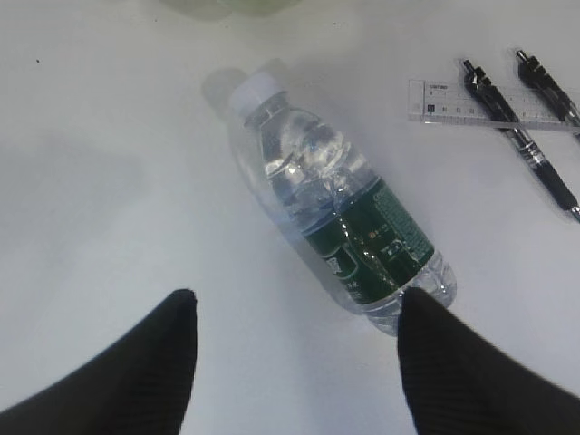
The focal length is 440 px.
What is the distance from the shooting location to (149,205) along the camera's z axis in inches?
11.34

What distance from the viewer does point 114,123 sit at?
0.288 m

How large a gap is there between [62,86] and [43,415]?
0.266 meters

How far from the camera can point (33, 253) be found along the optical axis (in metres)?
0.277

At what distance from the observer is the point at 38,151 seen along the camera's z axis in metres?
0.280

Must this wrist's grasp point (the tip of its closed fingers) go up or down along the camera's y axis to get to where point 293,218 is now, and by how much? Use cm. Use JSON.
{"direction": "up", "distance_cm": 2.2}

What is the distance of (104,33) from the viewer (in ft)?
0.950

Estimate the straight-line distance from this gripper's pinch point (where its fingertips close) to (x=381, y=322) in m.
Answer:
0.158

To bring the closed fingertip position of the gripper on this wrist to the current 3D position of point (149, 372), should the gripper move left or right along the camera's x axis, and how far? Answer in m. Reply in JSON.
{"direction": "left", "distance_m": 0.029}

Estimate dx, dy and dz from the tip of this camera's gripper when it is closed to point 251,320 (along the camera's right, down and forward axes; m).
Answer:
(-0.028, 0.046, 0.173)

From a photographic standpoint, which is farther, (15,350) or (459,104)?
(459,104)

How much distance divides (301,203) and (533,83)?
203 mm

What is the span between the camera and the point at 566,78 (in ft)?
1.103

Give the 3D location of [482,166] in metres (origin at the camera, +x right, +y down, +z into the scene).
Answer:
(0.138, -0.026, 0.323)

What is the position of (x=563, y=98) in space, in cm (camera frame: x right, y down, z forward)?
(19.7, -7.5, 32.5)

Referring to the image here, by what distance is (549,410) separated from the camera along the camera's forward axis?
67mm

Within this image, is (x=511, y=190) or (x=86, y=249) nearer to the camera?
(x=86, y=249)

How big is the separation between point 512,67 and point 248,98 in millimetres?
203

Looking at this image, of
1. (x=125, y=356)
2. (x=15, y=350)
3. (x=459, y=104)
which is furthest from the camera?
(x=459, y=104)

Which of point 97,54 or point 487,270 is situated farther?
point 487,270

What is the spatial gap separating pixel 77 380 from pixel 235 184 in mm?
224

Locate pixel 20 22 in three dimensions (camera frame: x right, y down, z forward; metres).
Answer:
(-0.170, -0.113, 0.282)

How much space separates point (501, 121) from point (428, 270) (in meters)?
0.136

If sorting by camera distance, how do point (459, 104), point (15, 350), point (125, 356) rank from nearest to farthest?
point (125, 356) → point (15, 350) → point (459, 104)

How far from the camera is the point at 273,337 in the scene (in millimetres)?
295

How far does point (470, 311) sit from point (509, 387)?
263 mm

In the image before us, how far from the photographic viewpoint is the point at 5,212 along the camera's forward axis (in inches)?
10.85
